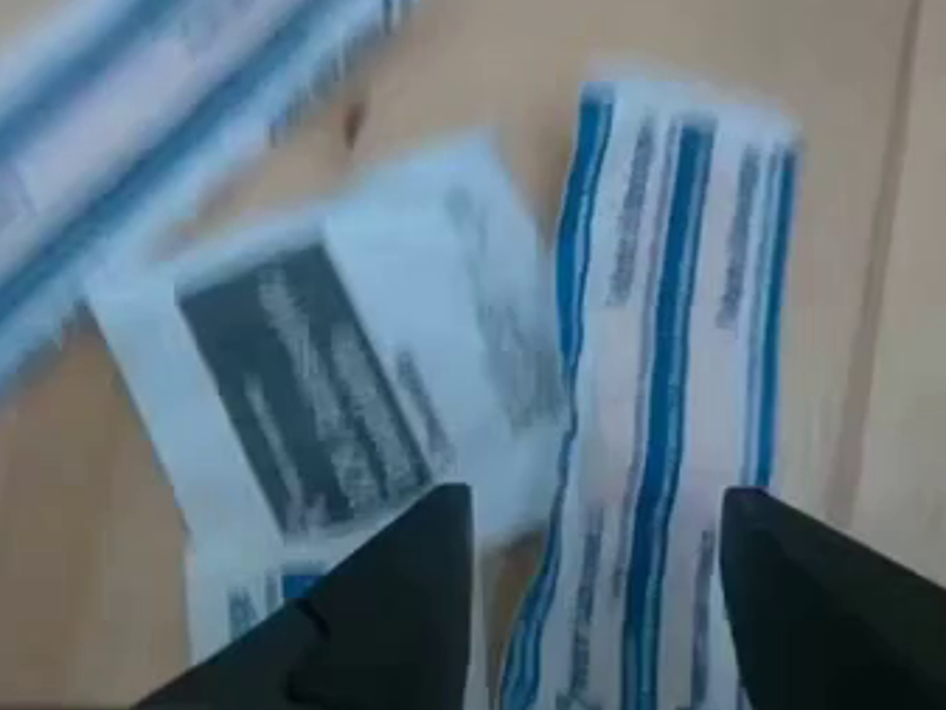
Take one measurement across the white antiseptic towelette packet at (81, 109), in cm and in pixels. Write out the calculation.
Real size ≈ 3.2 cm
Edge pixels: (18, 42), (183, 218)
Apparent size = √((183 - 18)² + (218 - 42)²) = 241 px
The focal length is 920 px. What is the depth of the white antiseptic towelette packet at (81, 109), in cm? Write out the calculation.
Distance from the camera = focal length · real size / apparent size = 920 · 3.2 / 241 = 12.2 cm
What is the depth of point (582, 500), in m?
0.12
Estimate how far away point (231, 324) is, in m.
0.12
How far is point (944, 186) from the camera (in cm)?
13.1
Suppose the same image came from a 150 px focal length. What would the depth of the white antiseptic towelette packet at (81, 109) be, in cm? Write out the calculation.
Distance from the camera = focal length · real size / apparent size = 150 · 3.2 / 241 = 2.0 cm
